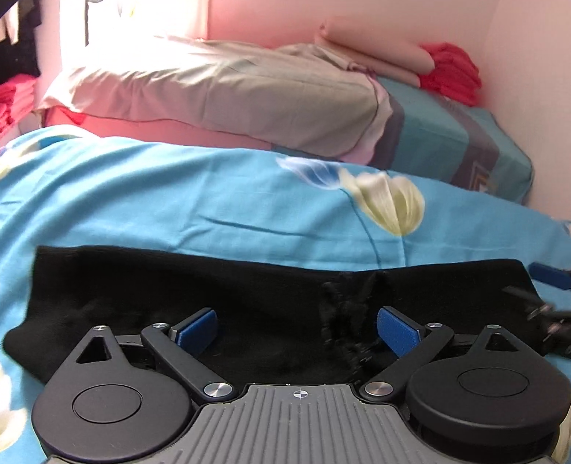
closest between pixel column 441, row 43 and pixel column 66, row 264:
pixel column 66, row 264
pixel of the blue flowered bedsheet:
column 178, row 201
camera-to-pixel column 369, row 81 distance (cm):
75
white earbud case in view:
False
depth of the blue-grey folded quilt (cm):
70
